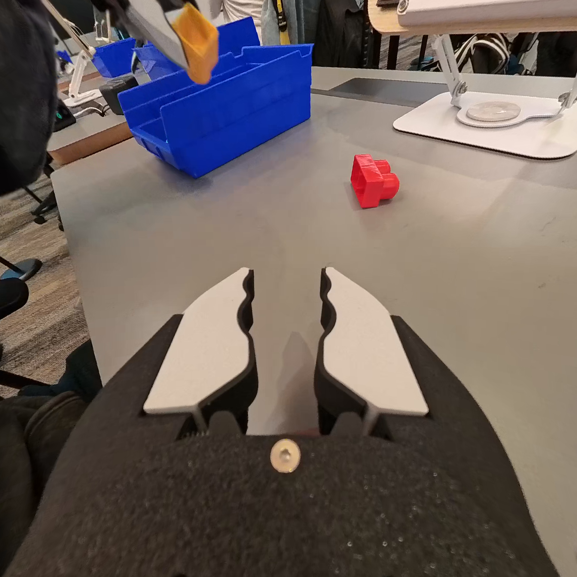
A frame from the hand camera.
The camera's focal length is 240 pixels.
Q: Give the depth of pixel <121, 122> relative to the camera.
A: About 60.7cm
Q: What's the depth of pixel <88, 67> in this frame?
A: About 143.4cm
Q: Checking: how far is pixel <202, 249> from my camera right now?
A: About 28.3cm
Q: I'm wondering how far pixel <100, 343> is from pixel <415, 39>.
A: About 499.5cm
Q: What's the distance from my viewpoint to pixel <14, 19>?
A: About 24.5cm
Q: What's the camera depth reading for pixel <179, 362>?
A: About 7.3cm
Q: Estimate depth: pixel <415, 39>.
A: About 330.1cm
